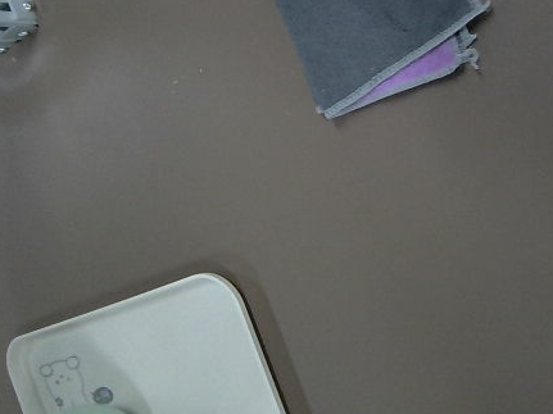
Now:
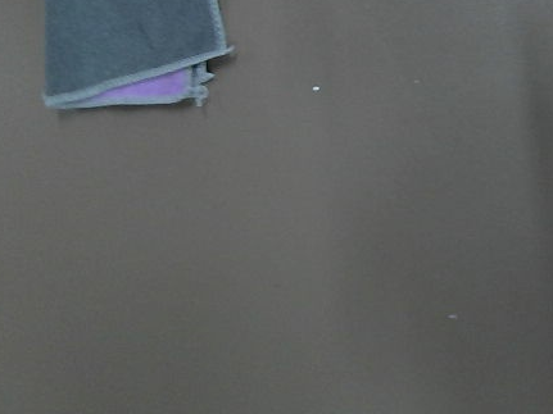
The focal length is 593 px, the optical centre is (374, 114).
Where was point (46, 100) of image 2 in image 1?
[325, 113]
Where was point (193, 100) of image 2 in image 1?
[466, 65]
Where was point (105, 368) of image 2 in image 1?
[469, 330]
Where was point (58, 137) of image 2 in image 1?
[344, 142]
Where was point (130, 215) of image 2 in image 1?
[441, 190]
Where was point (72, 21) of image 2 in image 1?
[319, 33]
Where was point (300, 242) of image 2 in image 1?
out of view
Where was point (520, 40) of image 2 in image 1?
out of view
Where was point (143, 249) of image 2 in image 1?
[465, 216]
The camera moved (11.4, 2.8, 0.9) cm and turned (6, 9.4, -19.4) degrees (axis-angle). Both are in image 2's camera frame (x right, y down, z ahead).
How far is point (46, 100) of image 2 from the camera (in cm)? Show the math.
Match in image 1: (325, 113)
Lens distortion: small
Without the rotation = (325, 113) rotated by (-6, -9.4, 19.4) degrees = (219, 142)
Shift in x = 219 − 46 = 173 px
Pixels from centre = 219 − 374 = -155 px
Depth = (focal length × move right − pixels from centre × move ahead) ÷ shift = (593 × 11.4 − (-155) × 0.9) ÷ 173 = (6760.2 − (-139.5)) ÷ 173 = 6899.7 ÷ 173 = 39.9 cm
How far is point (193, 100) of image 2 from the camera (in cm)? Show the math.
Match in image 1: (466, 65)
Lens distortion: small
Without the rotation = (466, 65) rotated by (-6, -9.4, 19.4) degrees = (370, 143)
Shift in x = 370 − 193 = 177 px
Pixels from centre = 370 − 374 = -4 px
Depth = (focal length × move right − pixels from centre × move ahead) ÷ shift = (593 × 11.4 − (-4) × 0.9) ÷ 177 = (6760.2 − (-3.6)) ÷ 177 = 6763.8 ÷ 177 = 38.2 cm
